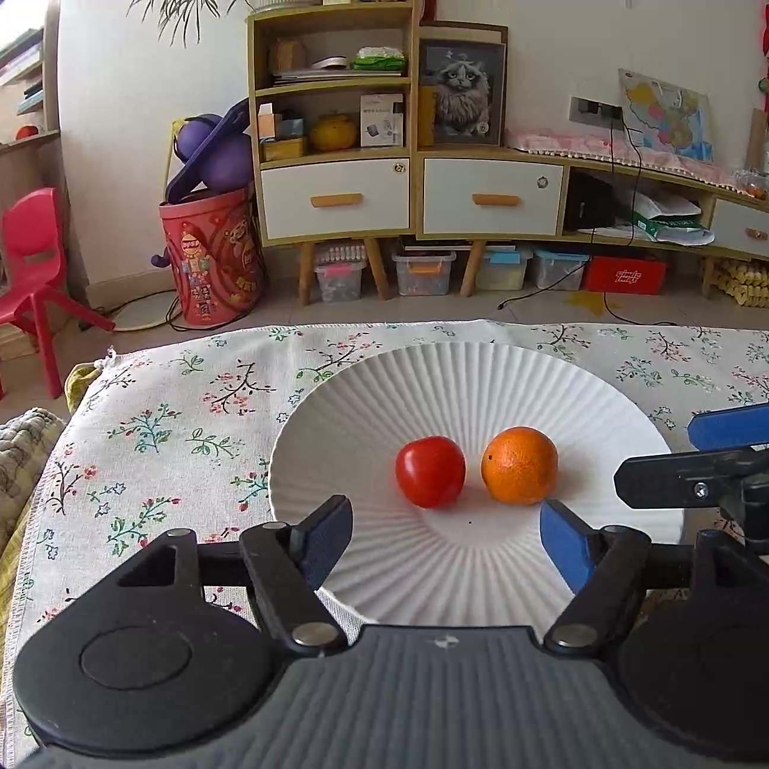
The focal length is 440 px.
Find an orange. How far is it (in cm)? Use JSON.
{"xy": [520, 460], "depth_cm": 21.9}
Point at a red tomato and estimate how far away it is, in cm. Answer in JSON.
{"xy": [431, 465], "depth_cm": 22.2}
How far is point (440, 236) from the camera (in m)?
1.06
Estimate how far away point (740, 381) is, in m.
0.37
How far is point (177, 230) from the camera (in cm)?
90.0
